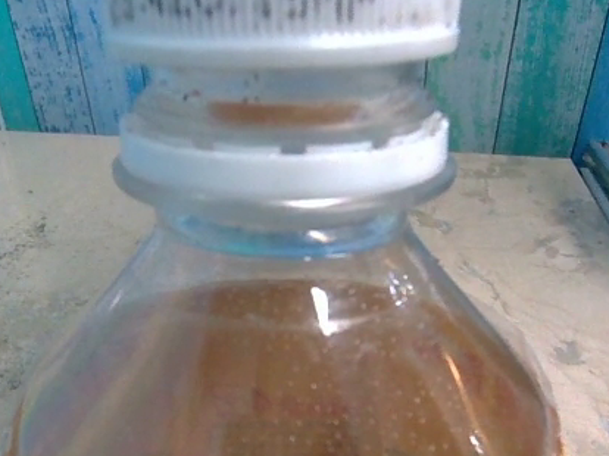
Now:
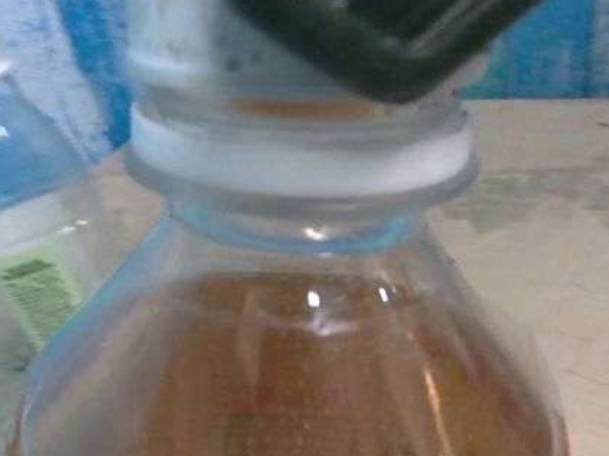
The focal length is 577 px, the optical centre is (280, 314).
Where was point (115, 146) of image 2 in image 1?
out of view
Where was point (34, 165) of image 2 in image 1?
out of view
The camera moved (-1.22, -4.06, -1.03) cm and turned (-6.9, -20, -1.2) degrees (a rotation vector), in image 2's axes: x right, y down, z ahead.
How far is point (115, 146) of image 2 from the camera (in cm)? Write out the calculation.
Same point in image 1: out of view, so can't triangulate
Estimated depth ≈ 70.3 cm
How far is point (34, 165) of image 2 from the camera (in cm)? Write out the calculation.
Same point in image 1: out of view, so can't triangulate
Estimated depth ≈ 24.4 cm
